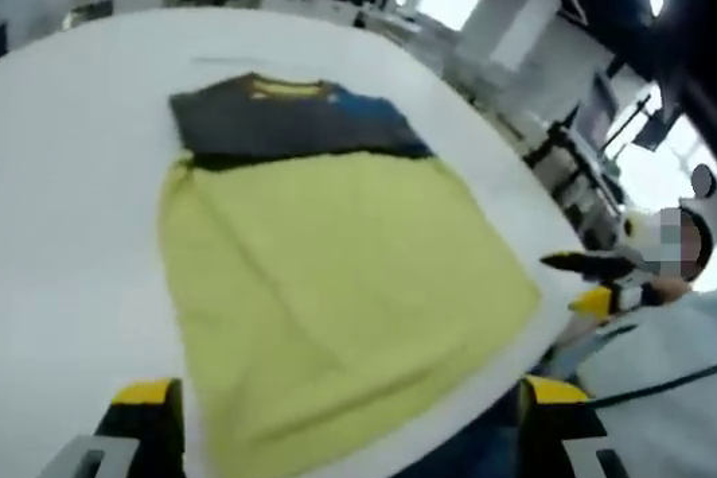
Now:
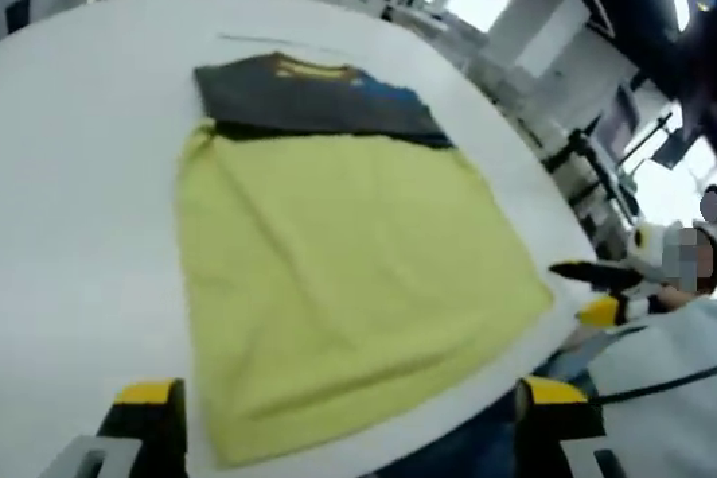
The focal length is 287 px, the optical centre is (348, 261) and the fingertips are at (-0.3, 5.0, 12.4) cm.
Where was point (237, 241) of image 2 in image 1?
[223, 274]
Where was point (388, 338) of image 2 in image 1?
[378, 356]
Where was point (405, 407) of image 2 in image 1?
[401, 422]
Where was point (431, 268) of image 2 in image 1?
[417, 282]
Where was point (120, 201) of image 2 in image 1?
[106, 240]
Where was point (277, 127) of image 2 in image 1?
[255, 153]
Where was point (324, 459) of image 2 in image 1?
out of view
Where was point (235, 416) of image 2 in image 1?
[235, 445]
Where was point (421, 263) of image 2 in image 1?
[407, 278]
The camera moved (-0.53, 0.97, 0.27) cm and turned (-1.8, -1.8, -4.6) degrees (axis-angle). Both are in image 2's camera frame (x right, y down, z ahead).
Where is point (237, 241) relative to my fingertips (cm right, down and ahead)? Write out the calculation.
In image 1: (223, 274)
Lens distortion: too large to triangulate
Estimated depth ≈ 18.1 cm
Right of the camera ≈ -7.4 cm
Down from the camera ≈ -1.3 cm
From the fingertips = (right, down, depth) - fingertips = (-7.4, -1.3, 18.1) - (-0.3, 5.0, 12.4) = (-7.1, -6.3, 5.7) cm
Between the fingers? no
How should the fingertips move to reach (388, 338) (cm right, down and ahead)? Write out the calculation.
In image 1: (378, 356)
Lens distortion: too large to triangulate
Estimated depth ≈ 19.0 cm
Right of the camera ≈ 2.7 cm
Down from the camera ≈ 5.3 cm
From the fingertips = (right, down, depth) - fingertips = (2.7, 5.3, 19.0) - (-0.3, 5.0, 12.4) = (3.0, 0.3, 6.6) cm
Between the fingers? no
